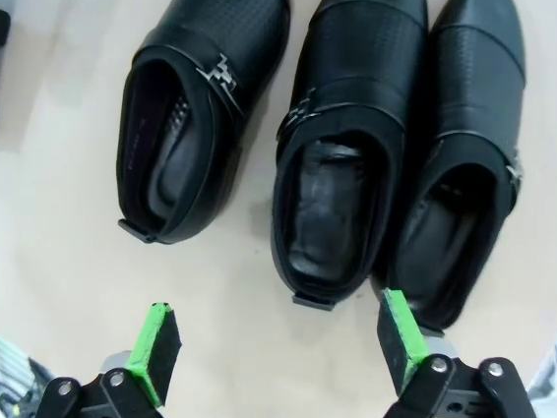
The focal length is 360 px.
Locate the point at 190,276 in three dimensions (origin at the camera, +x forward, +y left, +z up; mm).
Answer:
(320, 82, -63)

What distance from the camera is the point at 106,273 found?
13.38 inches

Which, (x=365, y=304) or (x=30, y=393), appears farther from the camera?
(x=30, y=393)

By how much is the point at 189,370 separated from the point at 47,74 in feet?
1.167

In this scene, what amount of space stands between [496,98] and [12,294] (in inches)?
22.45

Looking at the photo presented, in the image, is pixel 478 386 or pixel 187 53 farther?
pixel 187 53

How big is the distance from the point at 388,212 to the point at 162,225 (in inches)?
5.75

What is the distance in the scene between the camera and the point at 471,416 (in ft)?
0.263

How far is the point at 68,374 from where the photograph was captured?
0.392 meters

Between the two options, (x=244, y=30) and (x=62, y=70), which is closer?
(x=244, y=30)

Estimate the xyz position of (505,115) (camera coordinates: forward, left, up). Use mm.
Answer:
(186, -141, 59)

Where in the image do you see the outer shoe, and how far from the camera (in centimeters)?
(468, 156), 16.4 centimeters

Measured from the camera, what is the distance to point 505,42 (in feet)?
0.649

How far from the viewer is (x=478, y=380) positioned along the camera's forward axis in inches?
3.14

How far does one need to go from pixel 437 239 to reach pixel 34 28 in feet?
1.485

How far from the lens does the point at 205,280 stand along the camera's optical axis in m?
0.318

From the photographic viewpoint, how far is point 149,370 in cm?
9.5

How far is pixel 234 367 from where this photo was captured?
333 millimetres
